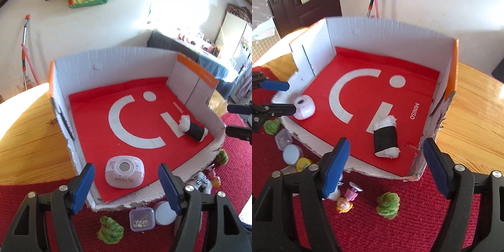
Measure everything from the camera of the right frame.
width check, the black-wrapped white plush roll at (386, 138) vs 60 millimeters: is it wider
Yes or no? No
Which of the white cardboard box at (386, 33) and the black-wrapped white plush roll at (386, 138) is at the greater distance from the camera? The white cardboard box
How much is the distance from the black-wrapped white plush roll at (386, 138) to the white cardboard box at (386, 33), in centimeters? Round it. 19 centimeters
